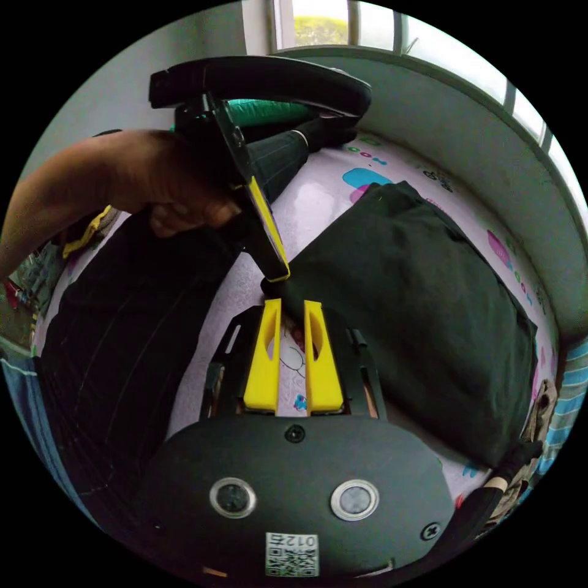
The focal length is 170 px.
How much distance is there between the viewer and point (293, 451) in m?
0.039

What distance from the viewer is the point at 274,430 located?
0.044 meters

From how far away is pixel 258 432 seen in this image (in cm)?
4.3

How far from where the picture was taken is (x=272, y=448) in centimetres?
4.0

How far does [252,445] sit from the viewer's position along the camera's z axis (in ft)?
0.130

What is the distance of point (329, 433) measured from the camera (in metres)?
0.043

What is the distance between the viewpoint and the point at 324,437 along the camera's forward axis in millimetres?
42
